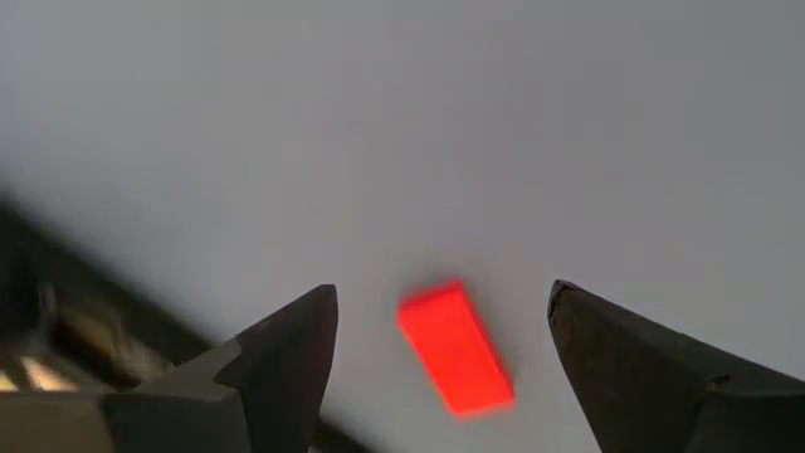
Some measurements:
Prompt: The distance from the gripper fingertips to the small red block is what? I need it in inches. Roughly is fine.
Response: About 2 in.

